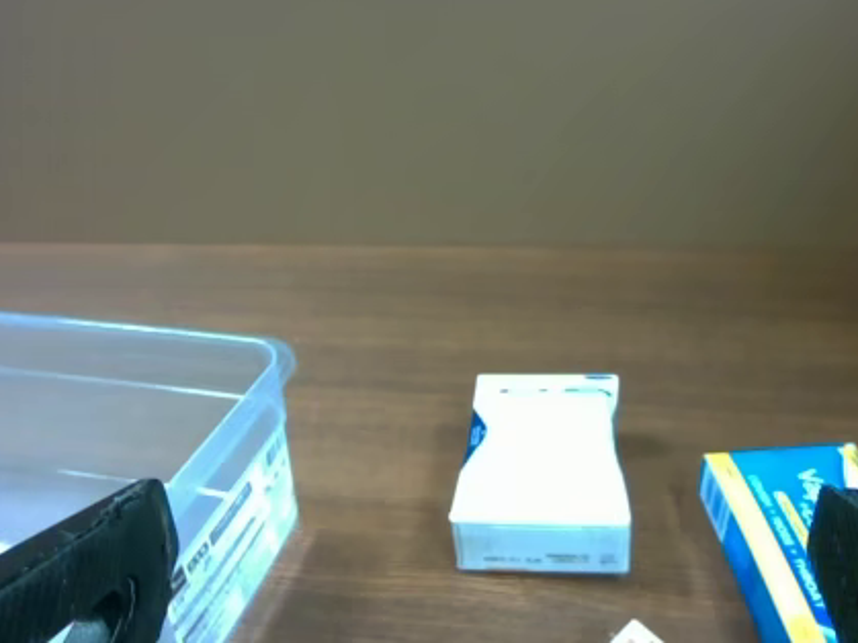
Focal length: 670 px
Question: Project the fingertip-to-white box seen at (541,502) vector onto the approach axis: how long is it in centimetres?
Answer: 15.4 centimeters

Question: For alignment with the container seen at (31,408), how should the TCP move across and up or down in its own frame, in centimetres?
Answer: 26.2 centimeters to the left / 14.5 centimeters down

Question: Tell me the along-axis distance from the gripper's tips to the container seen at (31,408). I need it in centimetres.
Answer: 22.1 centimeters

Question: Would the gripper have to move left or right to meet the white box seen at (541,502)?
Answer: right

